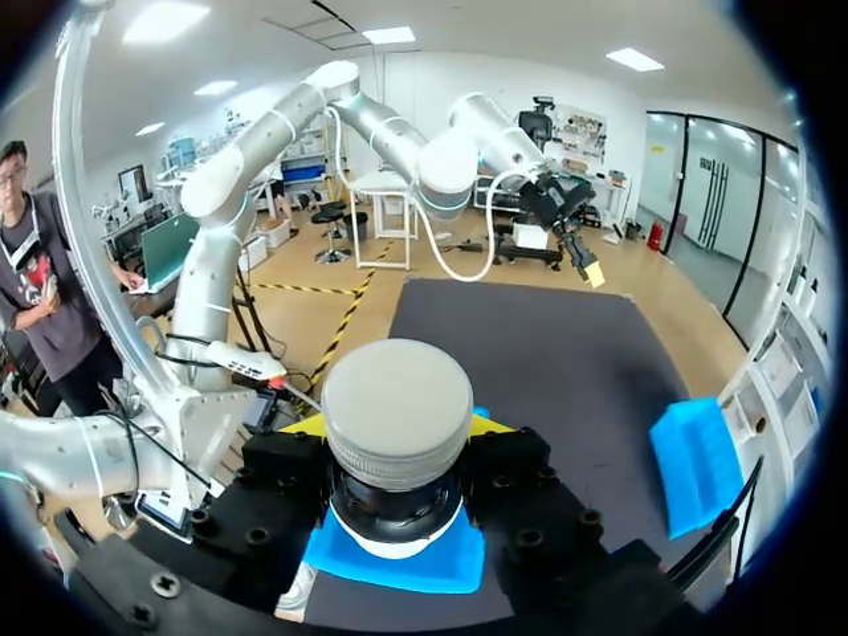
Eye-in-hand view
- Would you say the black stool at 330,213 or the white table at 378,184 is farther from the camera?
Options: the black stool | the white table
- the black stool
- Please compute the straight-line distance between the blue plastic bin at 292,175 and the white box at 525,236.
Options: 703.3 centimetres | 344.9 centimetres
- 344.9 centimetres
